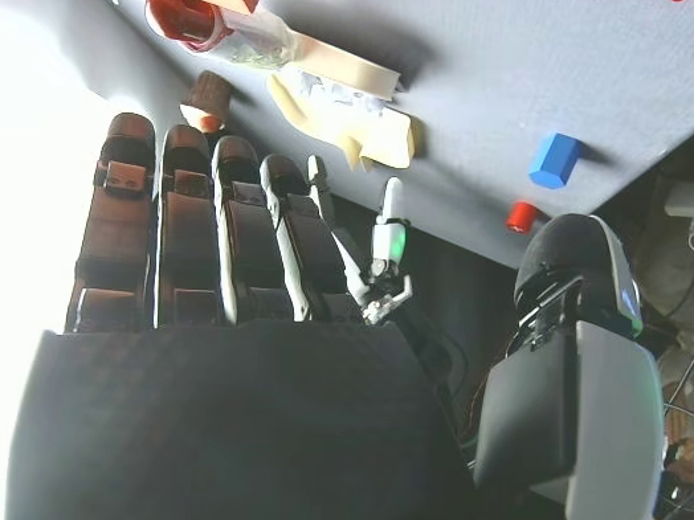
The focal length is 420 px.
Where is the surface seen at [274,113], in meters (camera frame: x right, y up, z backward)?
(-0.117, 0.236, -0.690)

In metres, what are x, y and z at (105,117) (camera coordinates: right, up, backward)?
(-0.362, 0.214, -0.625)

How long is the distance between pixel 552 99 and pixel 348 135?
0.278 m

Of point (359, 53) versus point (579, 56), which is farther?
point (359, 53)

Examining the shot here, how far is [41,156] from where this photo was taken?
55.7 cm

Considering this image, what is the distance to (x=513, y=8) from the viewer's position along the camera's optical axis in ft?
0.925

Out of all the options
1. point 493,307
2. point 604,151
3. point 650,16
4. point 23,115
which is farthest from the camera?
point 493,307

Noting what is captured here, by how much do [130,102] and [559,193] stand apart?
2.062 feet

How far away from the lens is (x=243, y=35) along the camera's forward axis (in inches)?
11.66

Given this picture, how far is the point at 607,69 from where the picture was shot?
0.291m

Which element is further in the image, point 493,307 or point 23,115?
point 493,307

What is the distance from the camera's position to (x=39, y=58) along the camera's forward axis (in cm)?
52.3

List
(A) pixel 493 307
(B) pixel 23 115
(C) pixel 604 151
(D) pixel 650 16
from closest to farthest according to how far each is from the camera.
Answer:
(D) pixel 650 16 → (C) pixel 604 151 → (B) pixel 23 115 → (A) pixel 493 307

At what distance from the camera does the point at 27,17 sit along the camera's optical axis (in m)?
0.493

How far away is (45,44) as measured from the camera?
522 millimetres

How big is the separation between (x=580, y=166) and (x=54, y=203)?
0.661 meters

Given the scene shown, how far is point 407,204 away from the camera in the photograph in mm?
771

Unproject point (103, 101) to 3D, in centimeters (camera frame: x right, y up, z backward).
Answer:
(-36.0, 23.6, -61.9)

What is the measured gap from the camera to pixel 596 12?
0.257m

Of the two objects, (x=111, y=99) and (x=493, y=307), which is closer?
(x=111, y=99)

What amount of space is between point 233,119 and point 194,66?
161 mm

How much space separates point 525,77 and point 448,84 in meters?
0.075

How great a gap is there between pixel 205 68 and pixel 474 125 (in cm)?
43.5
